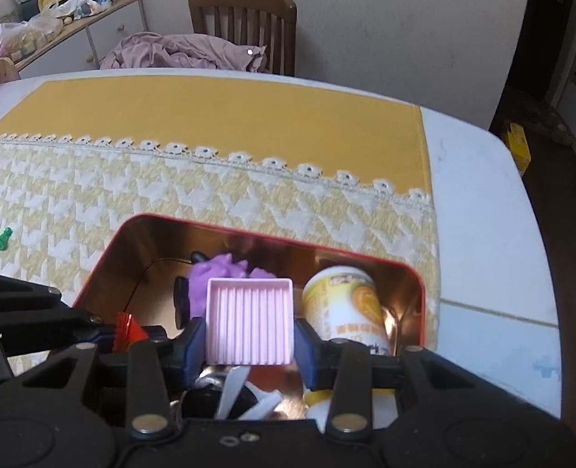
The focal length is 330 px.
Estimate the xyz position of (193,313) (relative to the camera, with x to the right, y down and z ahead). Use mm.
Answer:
(-50, 42, 172)

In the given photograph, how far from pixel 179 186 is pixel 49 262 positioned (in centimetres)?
14.0

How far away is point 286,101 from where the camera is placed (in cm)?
39.0

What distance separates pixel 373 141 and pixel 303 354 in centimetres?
28.2

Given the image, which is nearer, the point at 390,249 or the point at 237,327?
the point at 237,327

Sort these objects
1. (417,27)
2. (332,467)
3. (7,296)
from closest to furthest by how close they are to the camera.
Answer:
(332,467) < (7,296) < (417,27)

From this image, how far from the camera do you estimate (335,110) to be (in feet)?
1.247

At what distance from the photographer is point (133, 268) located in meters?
0.211

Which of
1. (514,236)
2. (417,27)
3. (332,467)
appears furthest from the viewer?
(417,27)

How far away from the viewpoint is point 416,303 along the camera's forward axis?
17.2cm

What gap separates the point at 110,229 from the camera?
268 millimetres

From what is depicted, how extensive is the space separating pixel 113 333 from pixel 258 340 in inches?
2.77

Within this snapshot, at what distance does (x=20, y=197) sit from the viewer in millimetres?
295

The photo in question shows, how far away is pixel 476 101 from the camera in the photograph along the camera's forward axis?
980 mm

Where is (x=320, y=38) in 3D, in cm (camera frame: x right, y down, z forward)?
(12.1, -63.3, 96.8)

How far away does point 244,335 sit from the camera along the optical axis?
14.1cm

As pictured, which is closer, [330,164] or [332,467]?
[332,467]

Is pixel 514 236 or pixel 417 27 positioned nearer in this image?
pixel 514 236

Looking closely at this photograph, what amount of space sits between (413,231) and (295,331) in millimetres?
178

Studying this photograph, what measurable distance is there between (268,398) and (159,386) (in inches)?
3.78

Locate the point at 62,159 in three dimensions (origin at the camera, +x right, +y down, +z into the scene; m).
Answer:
(-0.266, -0.093, 0.333)

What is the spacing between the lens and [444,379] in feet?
0.253

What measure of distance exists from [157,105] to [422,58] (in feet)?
2.968
